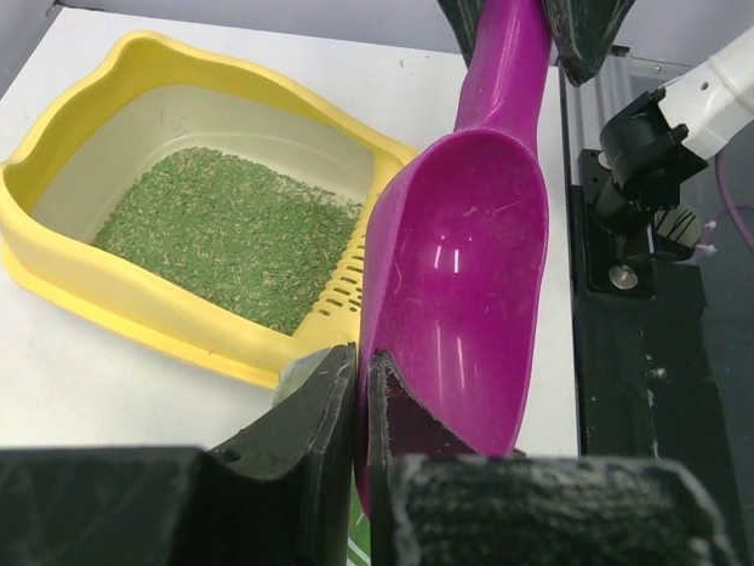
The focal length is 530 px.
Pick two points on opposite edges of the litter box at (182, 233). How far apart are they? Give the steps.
Physical size ~ 26.5 cm
Edge pixels: (137, 341), (253, 64)
Apparent size = sqrt((253 - 137)**2 + (341 - 64)**2) = 300 px
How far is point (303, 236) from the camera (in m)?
0.551
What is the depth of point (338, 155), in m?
0.550
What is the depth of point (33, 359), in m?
0.487
